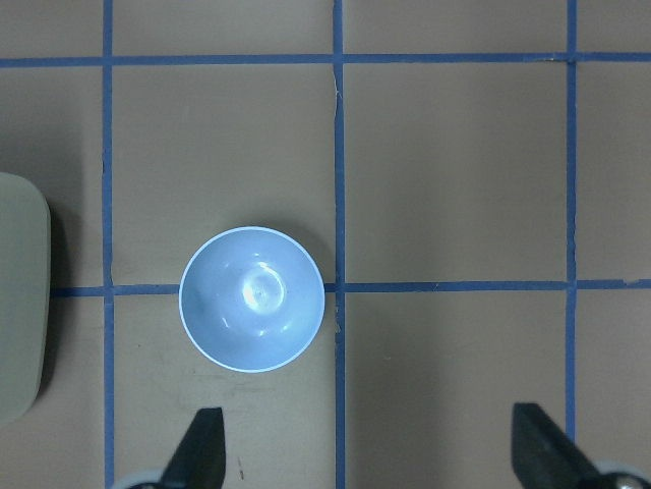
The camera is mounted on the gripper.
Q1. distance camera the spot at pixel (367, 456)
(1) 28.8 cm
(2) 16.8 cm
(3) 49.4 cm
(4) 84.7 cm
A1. (3) 49.4 cm

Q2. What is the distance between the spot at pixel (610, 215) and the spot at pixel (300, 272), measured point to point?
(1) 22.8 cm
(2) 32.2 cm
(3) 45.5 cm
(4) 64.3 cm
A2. (2) 32.2 cm

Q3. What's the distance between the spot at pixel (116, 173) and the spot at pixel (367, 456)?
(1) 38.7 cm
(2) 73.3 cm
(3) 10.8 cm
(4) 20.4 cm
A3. (1) 38.7 cm

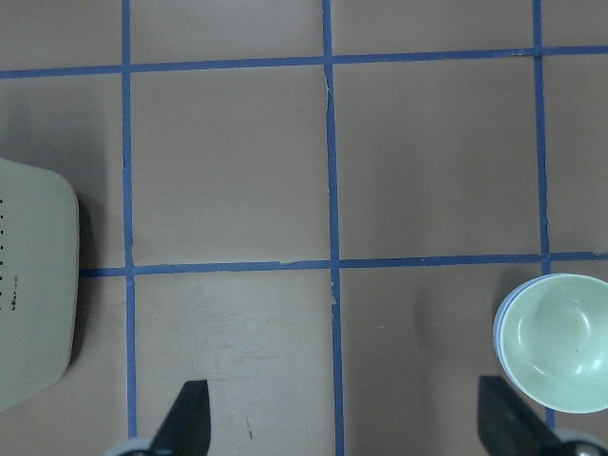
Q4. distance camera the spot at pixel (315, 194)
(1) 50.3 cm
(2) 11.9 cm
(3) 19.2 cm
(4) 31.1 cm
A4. (1) 50.3 cm

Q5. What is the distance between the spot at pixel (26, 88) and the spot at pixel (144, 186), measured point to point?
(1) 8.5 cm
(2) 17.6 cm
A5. (2) 17.6 cm

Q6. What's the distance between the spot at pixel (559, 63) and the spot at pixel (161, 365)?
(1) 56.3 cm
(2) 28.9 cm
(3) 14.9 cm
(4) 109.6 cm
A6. (1) 56.3 cm

